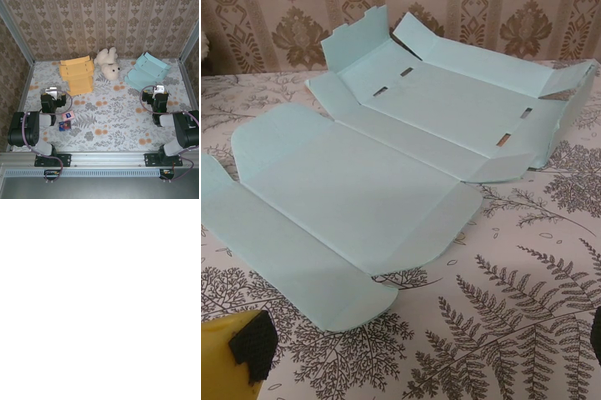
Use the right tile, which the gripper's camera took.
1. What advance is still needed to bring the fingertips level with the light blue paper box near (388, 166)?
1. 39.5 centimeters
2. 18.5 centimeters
2.
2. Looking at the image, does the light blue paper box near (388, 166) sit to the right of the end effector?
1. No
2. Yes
1.
